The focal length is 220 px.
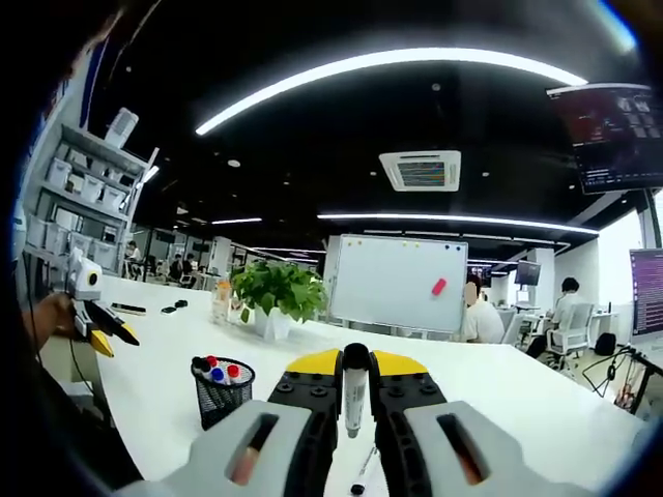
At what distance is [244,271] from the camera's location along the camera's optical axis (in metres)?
0.760

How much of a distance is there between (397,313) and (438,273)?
0.374m

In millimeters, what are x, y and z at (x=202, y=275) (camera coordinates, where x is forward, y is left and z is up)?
(4744, 3763, -591)

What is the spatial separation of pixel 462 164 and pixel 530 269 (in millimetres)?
2009

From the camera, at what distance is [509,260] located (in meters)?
4.967

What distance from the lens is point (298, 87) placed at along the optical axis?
65.39 inches

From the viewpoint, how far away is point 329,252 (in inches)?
203.98

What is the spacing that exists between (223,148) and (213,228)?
10.178ft

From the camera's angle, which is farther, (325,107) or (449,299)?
(325,107)

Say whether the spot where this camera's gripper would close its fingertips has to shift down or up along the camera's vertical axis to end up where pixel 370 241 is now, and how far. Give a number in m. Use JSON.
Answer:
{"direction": "up", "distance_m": 0.135}

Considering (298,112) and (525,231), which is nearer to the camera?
(298,112)

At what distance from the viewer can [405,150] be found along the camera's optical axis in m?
2.188

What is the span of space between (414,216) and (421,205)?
1.321 ft

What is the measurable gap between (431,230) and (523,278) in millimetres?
2557

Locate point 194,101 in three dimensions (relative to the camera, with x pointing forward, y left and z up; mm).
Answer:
(1677, 1883, 1858)

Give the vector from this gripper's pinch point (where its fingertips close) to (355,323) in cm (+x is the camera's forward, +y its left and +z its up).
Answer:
(138.8, -4.8, -45.1)

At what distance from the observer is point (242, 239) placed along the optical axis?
5.133 metres

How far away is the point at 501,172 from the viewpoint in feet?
7.421

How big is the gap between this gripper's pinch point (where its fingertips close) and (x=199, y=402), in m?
0.246

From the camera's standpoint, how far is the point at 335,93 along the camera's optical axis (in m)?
1.726

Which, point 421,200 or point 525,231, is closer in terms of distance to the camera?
point 421,200

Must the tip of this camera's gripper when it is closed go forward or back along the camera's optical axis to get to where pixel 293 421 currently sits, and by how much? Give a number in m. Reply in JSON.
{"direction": "back", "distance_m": 0.081}

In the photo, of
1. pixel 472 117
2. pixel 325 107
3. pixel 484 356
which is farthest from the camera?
pixel 325 107

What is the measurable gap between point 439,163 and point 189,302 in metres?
2.703

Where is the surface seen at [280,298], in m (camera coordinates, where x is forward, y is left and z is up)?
(0.716, 0.232, -0.157)

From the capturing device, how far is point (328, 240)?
5329 millimetres

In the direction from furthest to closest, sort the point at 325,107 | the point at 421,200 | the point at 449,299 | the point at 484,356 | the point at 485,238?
the point at 485,238 → the point at 421,200 → the point at 325,107 → the point at 449,299 → the point at 484,356
